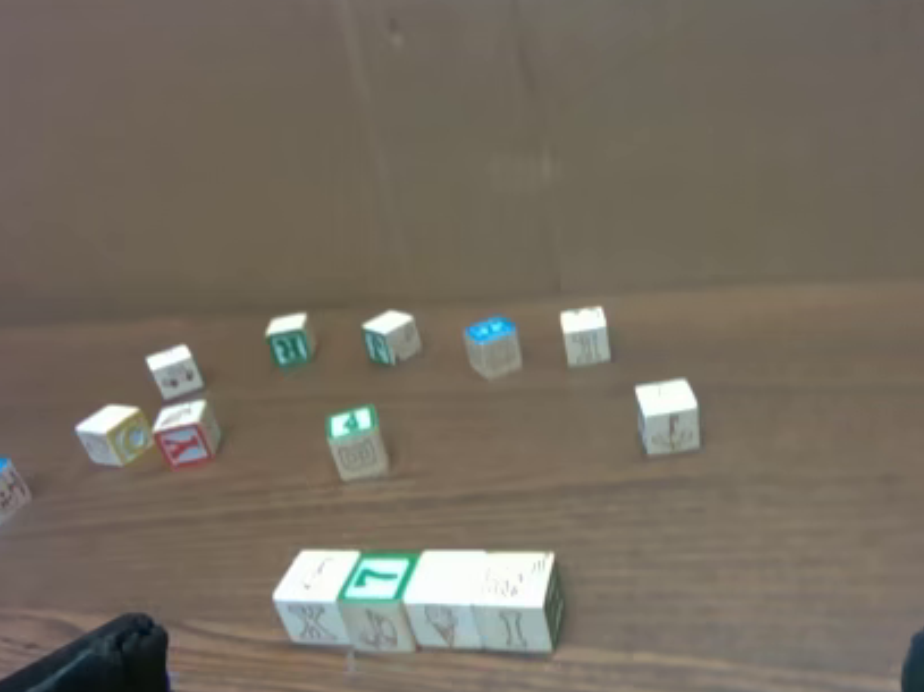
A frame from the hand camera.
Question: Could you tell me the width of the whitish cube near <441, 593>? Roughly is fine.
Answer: 3cm

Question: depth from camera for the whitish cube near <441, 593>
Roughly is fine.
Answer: 30cm

